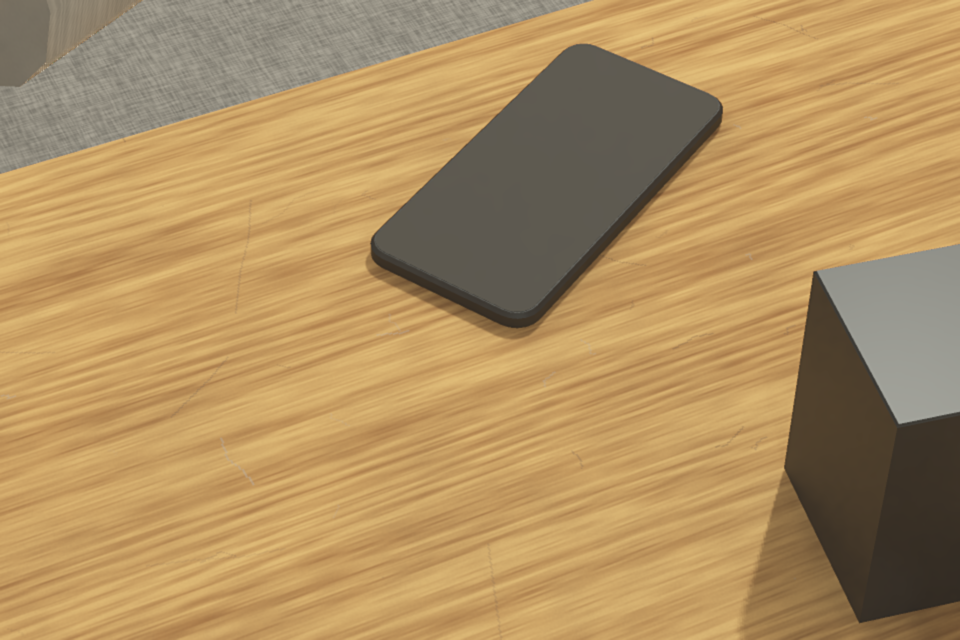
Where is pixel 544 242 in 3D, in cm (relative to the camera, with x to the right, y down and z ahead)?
(2.5, -2.9, 94.9)

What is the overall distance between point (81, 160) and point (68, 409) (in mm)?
136

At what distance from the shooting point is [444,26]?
2019 mm

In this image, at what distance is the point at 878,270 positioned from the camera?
31.92 inches

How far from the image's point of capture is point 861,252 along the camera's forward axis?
95.9 cm

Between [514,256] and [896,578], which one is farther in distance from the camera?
[514,256]

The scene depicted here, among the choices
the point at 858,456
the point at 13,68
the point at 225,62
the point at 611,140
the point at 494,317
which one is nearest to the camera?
the point at 13,68

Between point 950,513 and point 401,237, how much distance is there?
252mm

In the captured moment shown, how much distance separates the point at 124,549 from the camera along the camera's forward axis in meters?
0.849

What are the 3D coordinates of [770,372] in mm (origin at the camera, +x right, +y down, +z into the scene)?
(106, 19, 913)

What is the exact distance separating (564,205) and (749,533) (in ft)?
0.554

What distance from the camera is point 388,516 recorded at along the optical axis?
0.862 m

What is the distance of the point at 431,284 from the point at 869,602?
21.3cm

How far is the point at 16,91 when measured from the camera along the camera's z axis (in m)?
1.953

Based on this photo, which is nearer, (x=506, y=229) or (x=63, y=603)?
(x=63, y=603)

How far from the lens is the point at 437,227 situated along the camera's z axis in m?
0.954

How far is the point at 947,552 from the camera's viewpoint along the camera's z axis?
32.11 inches
